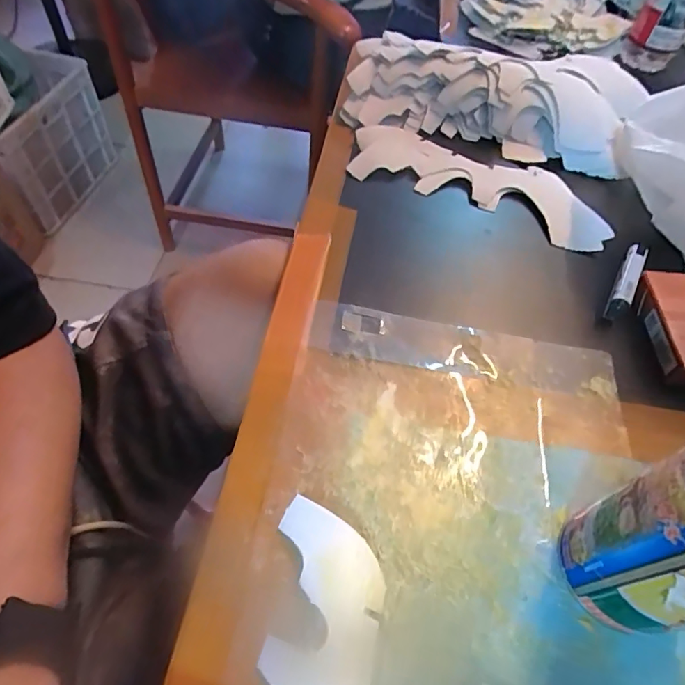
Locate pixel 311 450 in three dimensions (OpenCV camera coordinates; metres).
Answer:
(-0.019, 0.065, 0.292)

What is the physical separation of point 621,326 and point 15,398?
1.335 feet

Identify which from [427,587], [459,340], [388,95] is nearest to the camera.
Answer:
[427,587]

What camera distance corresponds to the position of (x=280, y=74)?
1.06 meters

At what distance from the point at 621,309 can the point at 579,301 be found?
0.105 feet

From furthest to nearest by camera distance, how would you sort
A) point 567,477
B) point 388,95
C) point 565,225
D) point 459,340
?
point 388,95
point 565,225
point 459,340
point 567,477

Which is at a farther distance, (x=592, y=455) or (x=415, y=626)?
(x=592, y=455)

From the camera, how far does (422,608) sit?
0.25 metres

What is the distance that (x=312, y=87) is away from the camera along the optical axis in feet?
3.34

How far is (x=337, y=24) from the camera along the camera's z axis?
0.85 meters

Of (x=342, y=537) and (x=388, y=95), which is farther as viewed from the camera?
(x=388, y=95)

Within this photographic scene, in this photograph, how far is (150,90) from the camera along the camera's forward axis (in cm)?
127.0

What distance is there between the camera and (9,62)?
1348 millimetres

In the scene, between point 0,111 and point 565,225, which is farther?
point 0,111

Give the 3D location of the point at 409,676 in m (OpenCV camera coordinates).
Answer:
(0.031, 0.156, 0.228)

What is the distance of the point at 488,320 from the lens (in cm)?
41.4

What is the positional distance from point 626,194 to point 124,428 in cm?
50.3

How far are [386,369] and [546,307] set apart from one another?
161 millimetres

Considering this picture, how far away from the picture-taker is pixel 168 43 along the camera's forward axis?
118.8 centimetres

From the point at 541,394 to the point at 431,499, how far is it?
112mm

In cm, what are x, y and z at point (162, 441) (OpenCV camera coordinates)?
(-14.8, 8.2, 40.1)

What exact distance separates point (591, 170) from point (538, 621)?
0.41 m

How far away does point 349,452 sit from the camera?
0.957 ft
